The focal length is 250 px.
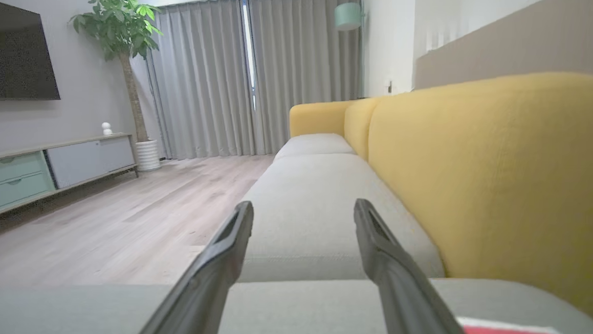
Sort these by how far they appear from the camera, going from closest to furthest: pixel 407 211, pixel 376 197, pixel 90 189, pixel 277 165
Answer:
1. pixel 407 211
2. pixel 376 197
3. pixel 277 165
4. pixel 90 189

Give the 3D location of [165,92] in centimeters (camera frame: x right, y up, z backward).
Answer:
(-181.7, 102.5, -358.4)

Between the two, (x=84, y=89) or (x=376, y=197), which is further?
(x=84, y=89)

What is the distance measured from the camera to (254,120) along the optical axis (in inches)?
140.90

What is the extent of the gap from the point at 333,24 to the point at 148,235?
3.123 meters

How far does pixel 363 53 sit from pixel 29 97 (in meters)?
3.337

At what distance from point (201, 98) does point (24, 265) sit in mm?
2809

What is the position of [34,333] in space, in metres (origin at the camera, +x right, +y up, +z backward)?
(-0.351, -0.221, -0.304)

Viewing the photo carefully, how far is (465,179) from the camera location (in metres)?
0.485

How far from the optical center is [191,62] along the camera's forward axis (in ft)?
11.440

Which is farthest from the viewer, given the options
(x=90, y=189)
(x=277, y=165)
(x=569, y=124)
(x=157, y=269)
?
(x=90, y=189)

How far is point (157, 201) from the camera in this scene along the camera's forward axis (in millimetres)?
1950

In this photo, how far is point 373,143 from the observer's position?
1342 millimetres

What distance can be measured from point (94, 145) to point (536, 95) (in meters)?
2.848

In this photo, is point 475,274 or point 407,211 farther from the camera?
point 407,211

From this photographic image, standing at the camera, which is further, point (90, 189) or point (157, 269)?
point (90, 189)

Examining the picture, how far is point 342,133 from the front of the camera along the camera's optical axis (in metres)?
2.634

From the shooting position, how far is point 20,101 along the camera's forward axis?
6.449 feet

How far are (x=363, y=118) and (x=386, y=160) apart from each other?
571mm

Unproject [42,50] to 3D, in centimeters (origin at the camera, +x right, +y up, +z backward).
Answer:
(-211.6, 97.6, -210.3)

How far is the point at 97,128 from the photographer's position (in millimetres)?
2679

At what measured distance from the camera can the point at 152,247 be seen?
1.256 meters

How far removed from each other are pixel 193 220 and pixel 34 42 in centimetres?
206.6
